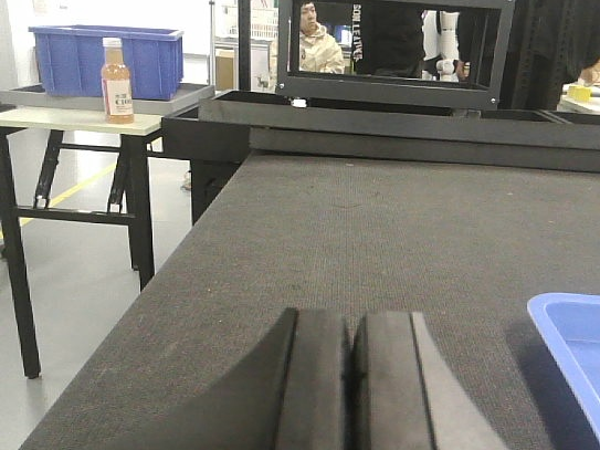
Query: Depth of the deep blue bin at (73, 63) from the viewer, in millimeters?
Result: Around 1314 mm
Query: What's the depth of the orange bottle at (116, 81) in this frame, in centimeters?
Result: Around 128 cm
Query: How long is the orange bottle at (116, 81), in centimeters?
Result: Around 19 cm
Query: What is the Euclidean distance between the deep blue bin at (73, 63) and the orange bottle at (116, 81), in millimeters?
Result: Around 135 mm
